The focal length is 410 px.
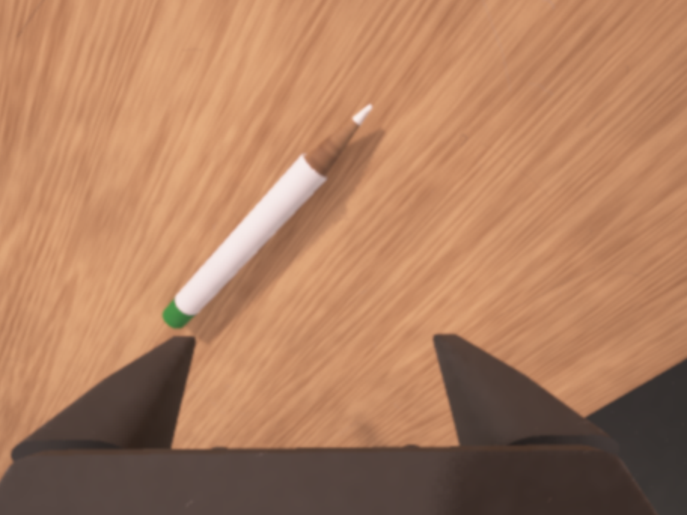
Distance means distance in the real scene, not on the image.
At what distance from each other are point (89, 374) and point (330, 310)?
0.502 feet

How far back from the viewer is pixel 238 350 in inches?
8.88

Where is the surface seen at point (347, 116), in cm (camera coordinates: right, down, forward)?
(0.1, -5.4, 15.8)

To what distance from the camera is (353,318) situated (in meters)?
0.216

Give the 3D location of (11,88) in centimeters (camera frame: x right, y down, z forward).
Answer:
(-12.6, -6.4, 14.5)

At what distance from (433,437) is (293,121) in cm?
22.6

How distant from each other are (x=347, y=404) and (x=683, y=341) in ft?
0.619

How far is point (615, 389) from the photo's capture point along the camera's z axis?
254 mm

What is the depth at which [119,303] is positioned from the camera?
204mm

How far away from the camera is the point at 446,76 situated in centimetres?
15.2

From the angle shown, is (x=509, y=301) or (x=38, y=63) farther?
(x=509, y=301)

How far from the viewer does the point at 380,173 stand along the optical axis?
17.2cm

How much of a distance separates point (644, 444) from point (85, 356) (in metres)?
1.809

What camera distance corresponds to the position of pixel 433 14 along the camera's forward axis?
0.463 feet

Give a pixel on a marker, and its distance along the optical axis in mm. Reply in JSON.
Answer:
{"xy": [261, 223], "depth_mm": 167}

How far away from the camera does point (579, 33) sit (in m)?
0.147
